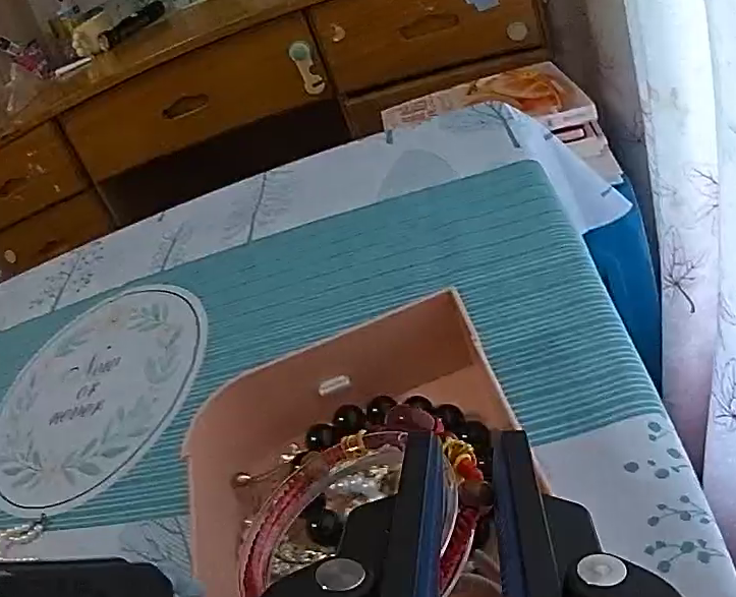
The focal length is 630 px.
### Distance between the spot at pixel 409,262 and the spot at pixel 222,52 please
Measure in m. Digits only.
0.717

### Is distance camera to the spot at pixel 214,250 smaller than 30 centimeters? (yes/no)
No.

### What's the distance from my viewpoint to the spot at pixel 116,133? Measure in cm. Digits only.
102.8

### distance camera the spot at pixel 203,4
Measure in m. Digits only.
1.231

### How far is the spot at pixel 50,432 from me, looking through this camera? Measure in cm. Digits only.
38.3

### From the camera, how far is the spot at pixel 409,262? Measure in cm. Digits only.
37.9

